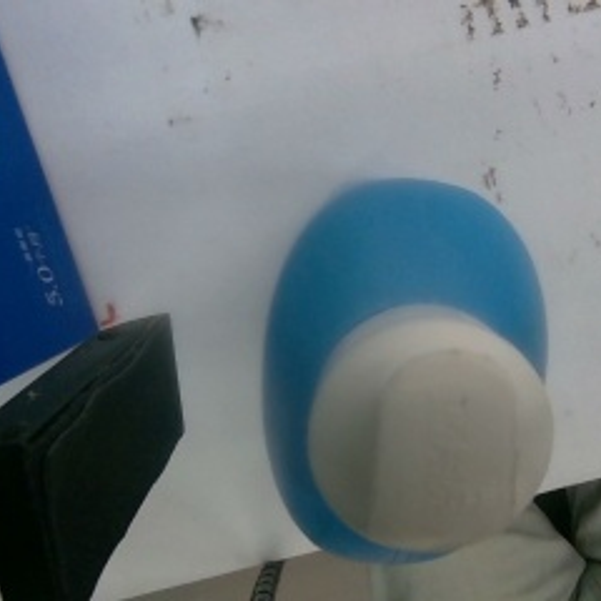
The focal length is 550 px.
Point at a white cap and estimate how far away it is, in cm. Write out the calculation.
Location: (431, 431)
Opposite edges: (311, 428), (552, 428)
Apparent size = 552 - 311 = 241 px
Physical size ~ 3.0 cm
Distance = focal length * physical size / apparent size = 550 * 3.0 / 241 = 6.8 cm
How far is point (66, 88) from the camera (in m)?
0.23
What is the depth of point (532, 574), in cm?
43.7
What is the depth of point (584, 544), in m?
0.49
